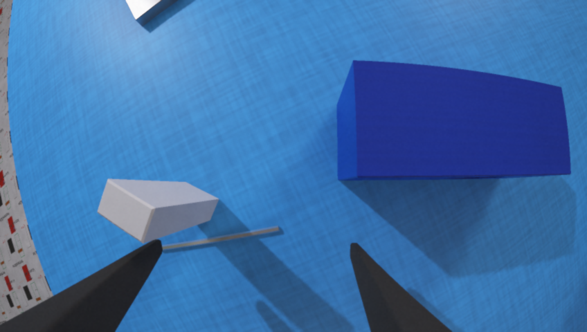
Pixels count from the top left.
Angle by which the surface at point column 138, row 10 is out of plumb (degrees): 90
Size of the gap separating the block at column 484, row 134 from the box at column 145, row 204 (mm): 69
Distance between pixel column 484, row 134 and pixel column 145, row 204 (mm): 130
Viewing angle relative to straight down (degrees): 5
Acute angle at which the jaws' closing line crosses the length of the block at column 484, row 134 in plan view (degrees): 1
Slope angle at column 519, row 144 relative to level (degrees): 0
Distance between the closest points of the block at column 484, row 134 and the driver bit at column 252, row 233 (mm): 42
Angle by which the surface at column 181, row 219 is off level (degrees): 90
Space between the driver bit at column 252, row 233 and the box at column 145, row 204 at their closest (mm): 10
